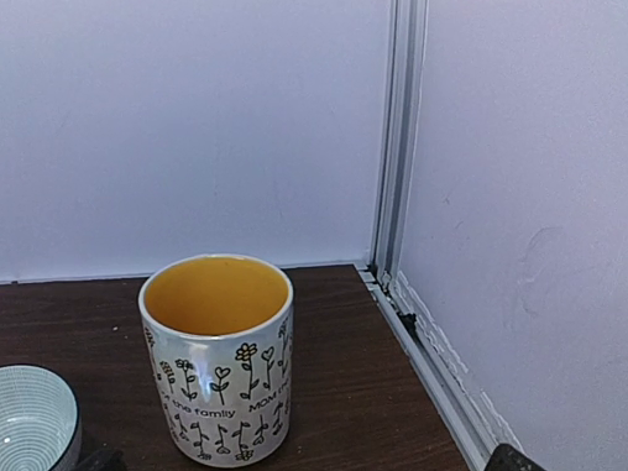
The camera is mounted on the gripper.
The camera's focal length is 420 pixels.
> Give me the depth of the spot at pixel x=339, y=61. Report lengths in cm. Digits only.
43.6
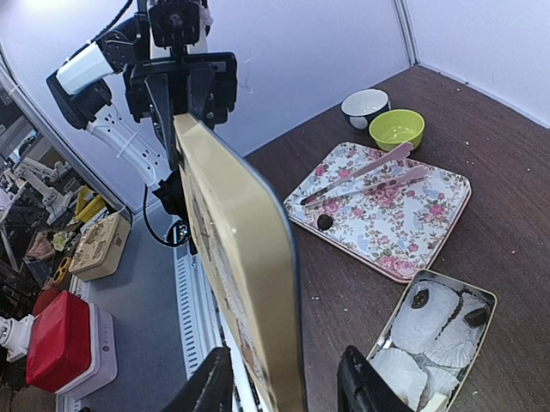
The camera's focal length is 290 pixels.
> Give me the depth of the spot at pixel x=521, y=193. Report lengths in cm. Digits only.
37.2
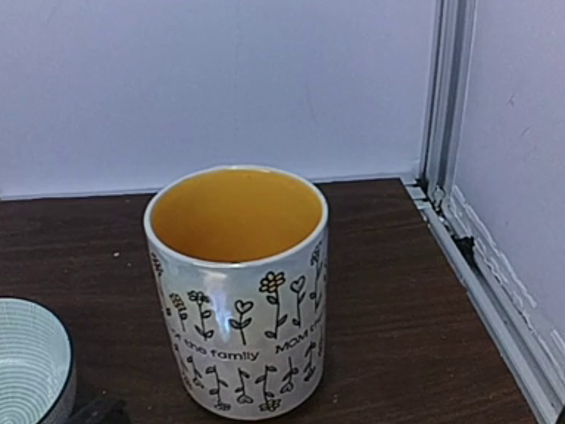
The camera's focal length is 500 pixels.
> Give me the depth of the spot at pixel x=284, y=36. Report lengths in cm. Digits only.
44.5
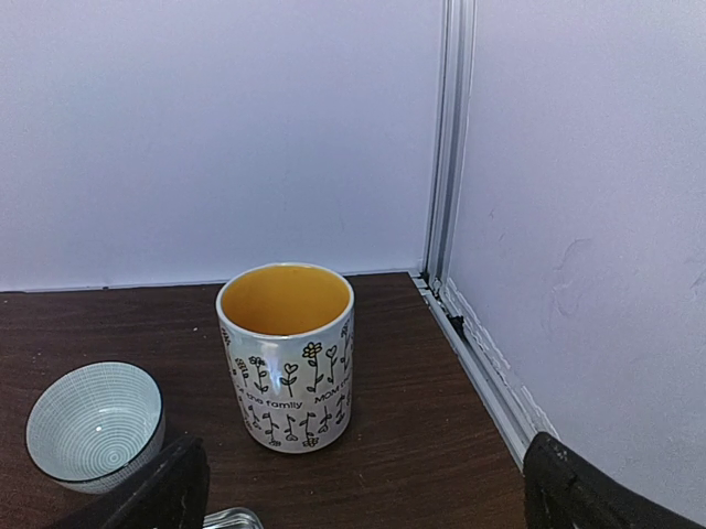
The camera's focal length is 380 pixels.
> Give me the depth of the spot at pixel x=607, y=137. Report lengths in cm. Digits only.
22.4
